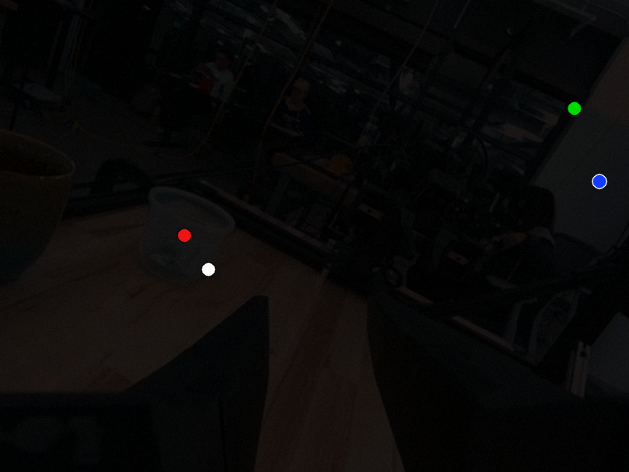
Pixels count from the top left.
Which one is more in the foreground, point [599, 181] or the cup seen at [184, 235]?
The cup seen at [184, 235]

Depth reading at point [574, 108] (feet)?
13.3ft

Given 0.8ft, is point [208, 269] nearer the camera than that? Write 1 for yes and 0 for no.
0

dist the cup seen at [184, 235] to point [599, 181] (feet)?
13.8ft

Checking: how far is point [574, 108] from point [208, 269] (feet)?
14.7ft

